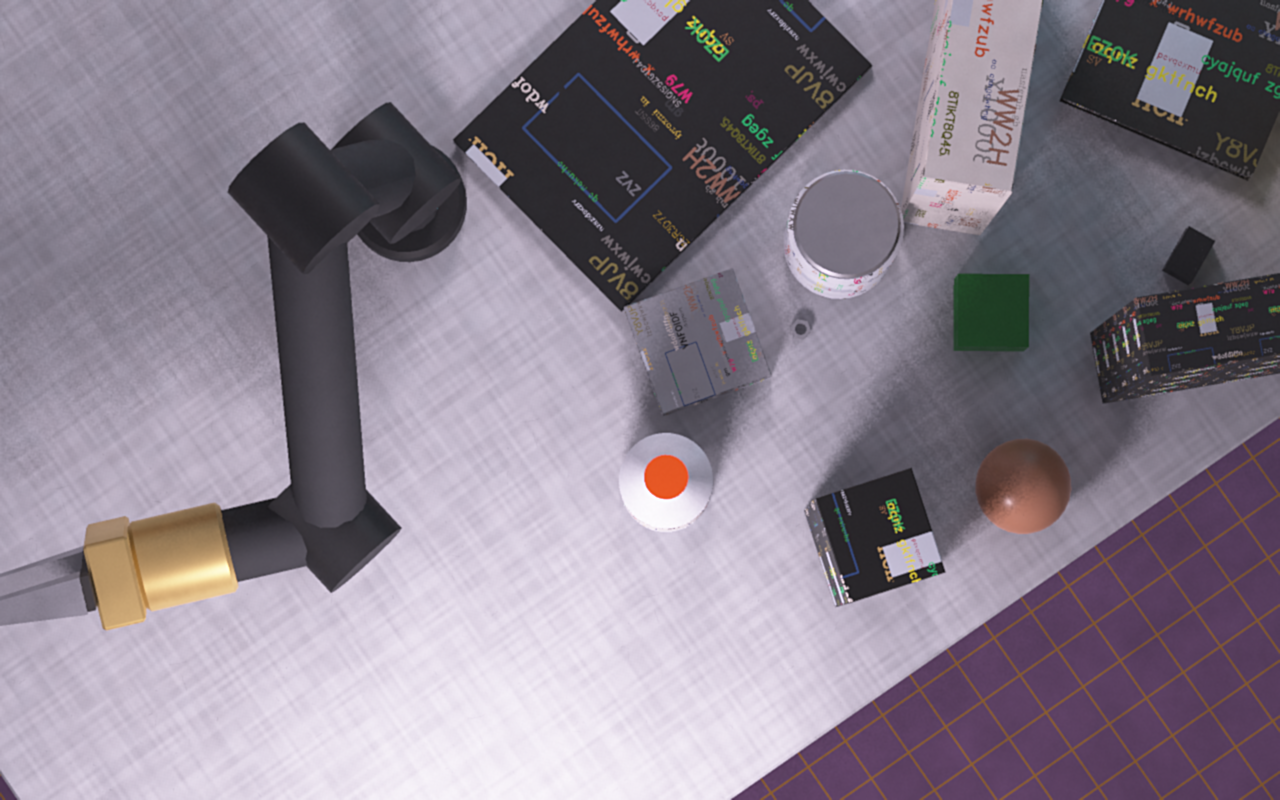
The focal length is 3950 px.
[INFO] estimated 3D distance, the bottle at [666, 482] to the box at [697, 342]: 0.16 m
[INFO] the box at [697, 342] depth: 2.78 m
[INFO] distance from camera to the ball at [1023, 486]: 2.73 m
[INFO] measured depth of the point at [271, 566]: 2.63 m
